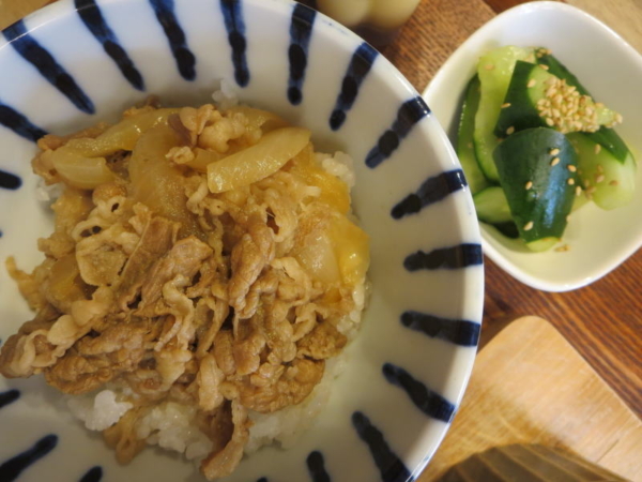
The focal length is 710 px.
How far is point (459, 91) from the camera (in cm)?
28.8
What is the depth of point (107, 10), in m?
0.205
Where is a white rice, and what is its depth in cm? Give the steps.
Pixel: (183, 417)
Endpoints: (167, 449), (353, 169)
Size in pixels = sqrt((353 - 167)^2 + (449 - 169)^2) = 336 px
Actual size: about 11.0 cm
Depth = focal length * actual size / size in pixels = 710 * 11.0 / 336 = 23.2 cm
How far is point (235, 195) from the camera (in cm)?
21.7
